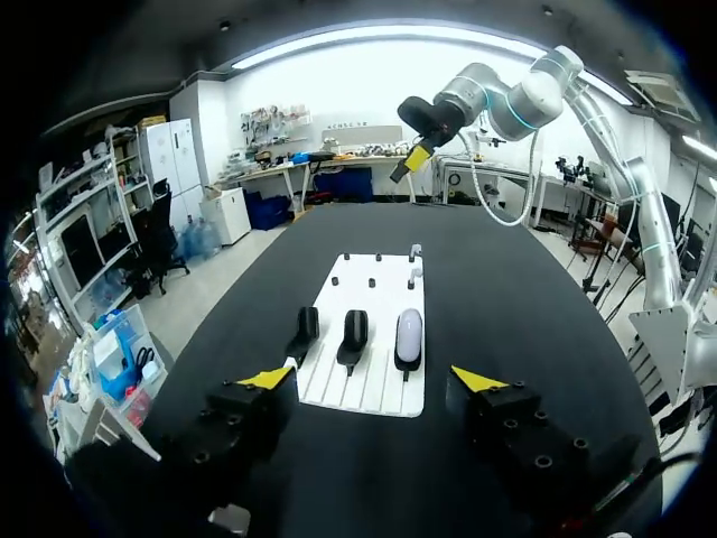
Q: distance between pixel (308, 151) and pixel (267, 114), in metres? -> 0.94 meters.
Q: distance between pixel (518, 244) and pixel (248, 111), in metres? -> 3.89 meters.
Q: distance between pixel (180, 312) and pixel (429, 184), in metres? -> 3.17 meters.
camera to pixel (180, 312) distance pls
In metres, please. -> 1.52 meters.
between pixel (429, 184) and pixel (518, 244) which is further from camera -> Pixel (429, 184).
